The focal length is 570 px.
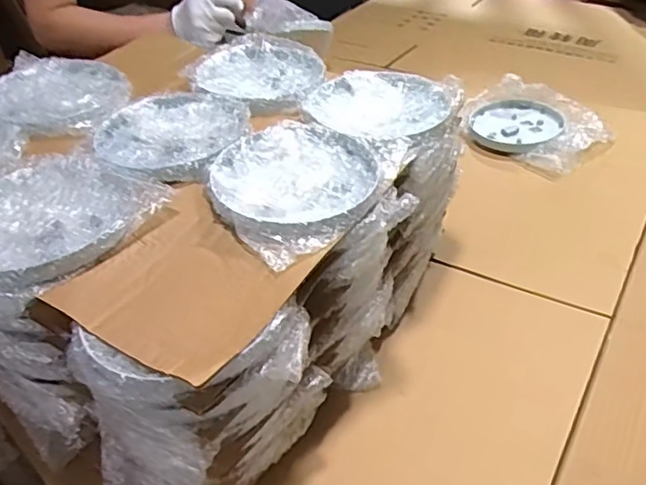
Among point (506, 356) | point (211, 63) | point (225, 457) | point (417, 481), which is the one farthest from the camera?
point (211, 63)

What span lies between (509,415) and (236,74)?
0.435 metres

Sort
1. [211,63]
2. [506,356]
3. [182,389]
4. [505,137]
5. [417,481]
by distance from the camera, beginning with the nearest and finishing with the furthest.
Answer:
[182,389]
[417,481]
[506,356]
[211,63]
[505,137]

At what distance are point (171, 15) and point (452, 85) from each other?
0.547 m

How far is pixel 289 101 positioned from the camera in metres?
0.554

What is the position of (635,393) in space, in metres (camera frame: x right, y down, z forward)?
(0.299, 0.144, 0.538)

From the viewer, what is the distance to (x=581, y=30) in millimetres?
1142

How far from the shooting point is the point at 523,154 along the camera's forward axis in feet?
2.585

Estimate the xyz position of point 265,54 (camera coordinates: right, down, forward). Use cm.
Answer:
(-6.5, -21.2, 63.6)

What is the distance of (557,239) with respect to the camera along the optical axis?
67.0cm

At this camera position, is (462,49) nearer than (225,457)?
No

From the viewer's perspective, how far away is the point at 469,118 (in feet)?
2.829

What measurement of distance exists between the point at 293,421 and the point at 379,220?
0.565ft

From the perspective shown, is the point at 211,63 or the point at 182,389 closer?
the point at 182,389

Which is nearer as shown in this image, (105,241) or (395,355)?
(105,241)

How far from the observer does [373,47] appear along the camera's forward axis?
1119 mm

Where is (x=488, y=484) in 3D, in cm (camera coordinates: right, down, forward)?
(13.3, 19.4, 45.5)

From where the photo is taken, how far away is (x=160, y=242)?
431 millimetres

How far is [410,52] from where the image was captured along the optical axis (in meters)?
1.095

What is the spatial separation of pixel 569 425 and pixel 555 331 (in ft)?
0.360

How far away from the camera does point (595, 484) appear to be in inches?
18.45

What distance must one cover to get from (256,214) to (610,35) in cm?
101.0

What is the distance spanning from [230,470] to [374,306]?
179mm
